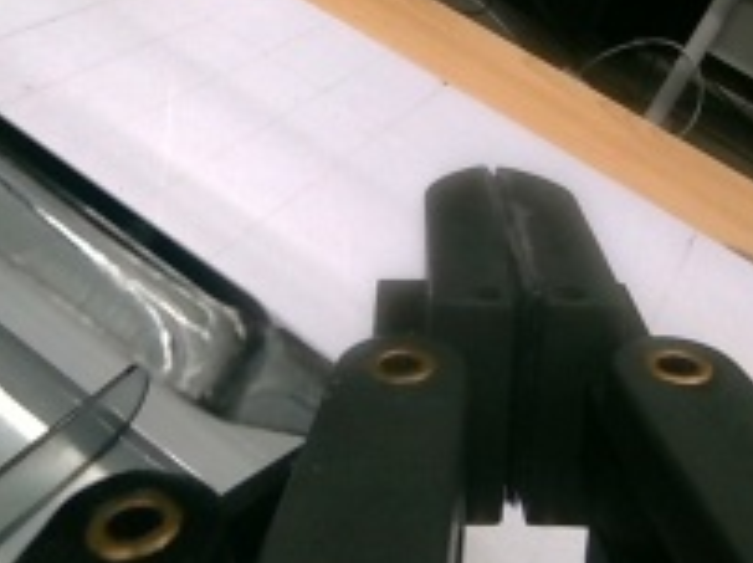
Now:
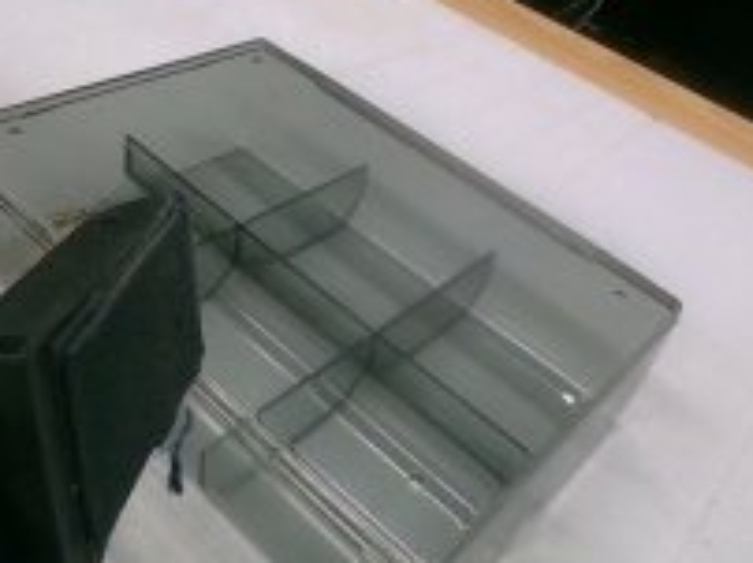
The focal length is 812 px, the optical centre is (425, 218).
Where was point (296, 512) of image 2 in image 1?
out of view
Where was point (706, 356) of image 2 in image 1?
hidden
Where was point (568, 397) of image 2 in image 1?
hidden
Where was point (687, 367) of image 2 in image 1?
hidden
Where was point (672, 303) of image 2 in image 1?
hidden
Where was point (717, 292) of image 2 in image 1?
hidden
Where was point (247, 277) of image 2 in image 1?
out of view
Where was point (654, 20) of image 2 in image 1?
out of view
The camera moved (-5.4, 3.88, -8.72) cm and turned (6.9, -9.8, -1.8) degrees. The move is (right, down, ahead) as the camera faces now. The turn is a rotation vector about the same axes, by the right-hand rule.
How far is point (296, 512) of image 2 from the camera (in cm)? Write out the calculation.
In image 1: out of view, so can't triangulate
Estimated depth ~ 16.7 cm
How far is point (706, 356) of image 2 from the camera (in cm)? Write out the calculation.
In image 1: hidden, so can't triangulate
Estimated depth ~ 29.1 cm
